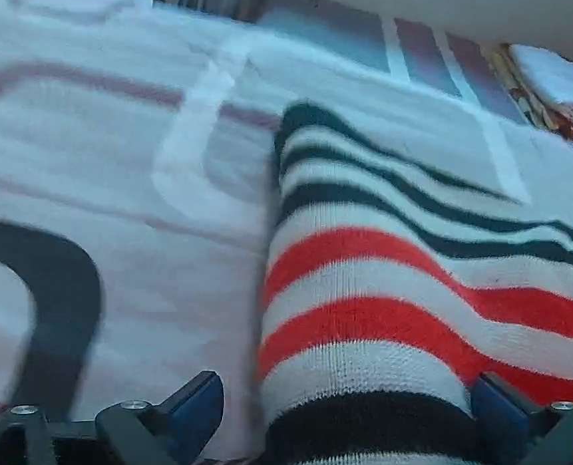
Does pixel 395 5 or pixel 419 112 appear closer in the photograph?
pixel 419 112

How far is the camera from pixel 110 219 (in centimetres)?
17.9

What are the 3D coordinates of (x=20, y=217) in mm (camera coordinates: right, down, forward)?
(-100, -7, 166)

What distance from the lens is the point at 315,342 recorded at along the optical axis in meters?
0.13

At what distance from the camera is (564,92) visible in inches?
46.36

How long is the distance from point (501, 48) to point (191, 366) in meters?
1.80

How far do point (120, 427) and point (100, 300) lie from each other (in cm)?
7.4

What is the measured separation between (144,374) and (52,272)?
0.161ft

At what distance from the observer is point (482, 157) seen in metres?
0.30

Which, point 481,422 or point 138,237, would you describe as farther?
point 138,237

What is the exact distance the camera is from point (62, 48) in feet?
0.86

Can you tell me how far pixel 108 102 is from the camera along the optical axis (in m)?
0.23

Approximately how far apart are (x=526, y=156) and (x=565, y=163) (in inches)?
1.90

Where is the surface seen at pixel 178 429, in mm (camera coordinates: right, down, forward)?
(-26, 45, 107)

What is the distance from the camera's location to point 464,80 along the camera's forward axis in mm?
1353

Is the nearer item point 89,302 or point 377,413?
point 377,413

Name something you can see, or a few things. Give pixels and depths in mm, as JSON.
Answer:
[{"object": "bed", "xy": [16, 173], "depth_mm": 182}]

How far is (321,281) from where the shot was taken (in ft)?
0.49
